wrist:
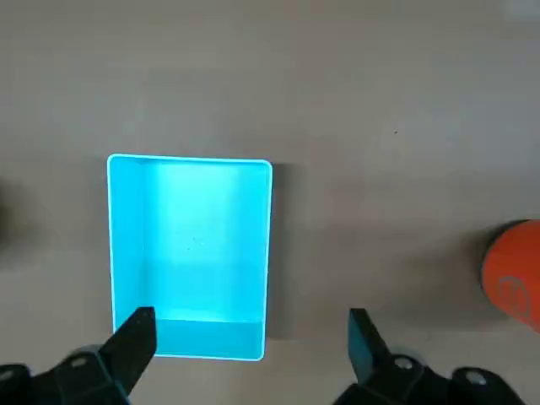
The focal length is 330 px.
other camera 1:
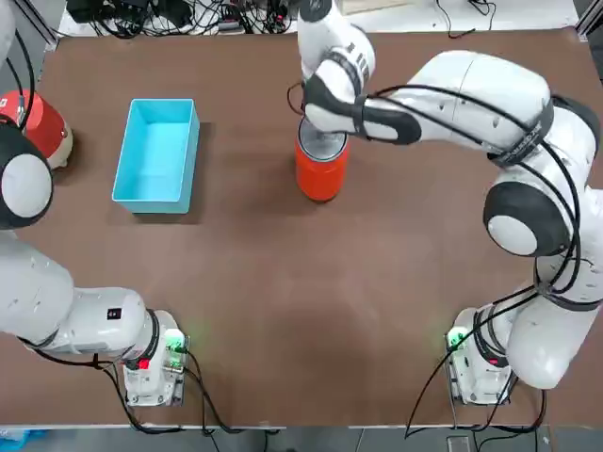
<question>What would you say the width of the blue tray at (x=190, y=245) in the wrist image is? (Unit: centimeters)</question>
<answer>26.2 centimetres, roughly.</answer>
